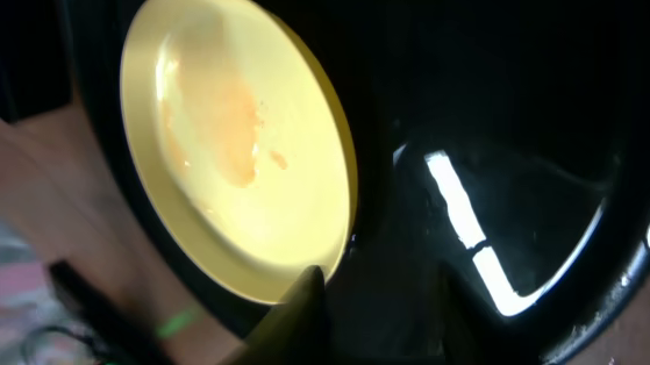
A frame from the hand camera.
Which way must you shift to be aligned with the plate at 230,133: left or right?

left

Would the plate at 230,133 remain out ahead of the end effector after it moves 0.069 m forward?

yes

